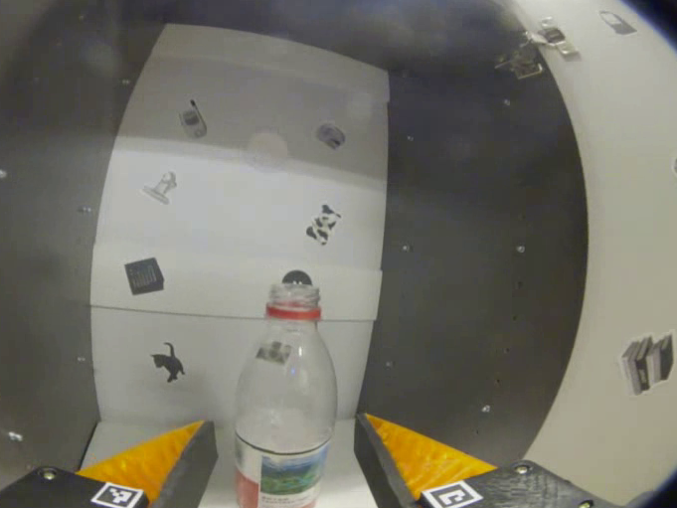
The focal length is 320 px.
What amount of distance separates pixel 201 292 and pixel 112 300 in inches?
4.16

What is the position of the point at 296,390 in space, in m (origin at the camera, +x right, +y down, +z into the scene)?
(-0.020, 0.084, 0.156)

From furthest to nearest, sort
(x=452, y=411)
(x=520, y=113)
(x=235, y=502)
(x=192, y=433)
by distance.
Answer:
(x=452, y=411) → (x=520, y=113) → (x=235, y=502) → (x=192, y=433)

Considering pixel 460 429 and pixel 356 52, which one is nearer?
pixel 460 429

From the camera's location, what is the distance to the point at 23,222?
0.378ft

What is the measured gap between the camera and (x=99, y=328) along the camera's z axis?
0.275 metres

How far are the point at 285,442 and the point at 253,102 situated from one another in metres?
0.422

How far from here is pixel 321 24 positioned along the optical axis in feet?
1.092

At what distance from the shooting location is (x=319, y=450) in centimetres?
15.9

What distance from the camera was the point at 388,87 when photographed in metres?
0.467

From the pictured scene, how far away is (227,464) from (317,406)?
211 millimetres

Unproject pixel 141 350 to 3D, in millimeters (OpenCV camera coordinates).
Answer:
(-222, 127, 297)

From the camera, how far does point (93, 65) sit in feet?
0.494

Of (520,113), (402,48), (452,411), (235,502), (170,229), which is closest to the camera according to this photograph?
(235,502)

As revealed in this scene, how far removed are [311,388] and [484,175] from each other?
0.900ft

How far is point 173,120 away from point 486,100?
36.4 centimetres

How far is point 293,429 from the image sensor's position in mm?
151

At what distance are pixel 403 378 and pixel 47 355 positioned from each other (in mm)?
376

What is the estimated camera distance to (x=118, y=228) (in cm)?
28.8

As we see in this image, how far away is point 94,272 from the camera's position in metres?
0.273

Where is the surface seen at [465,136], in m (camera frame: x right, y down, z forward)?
(0.148, -0.148, 0.316)

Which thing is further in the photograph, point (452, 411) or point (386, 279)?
point (386, 279)
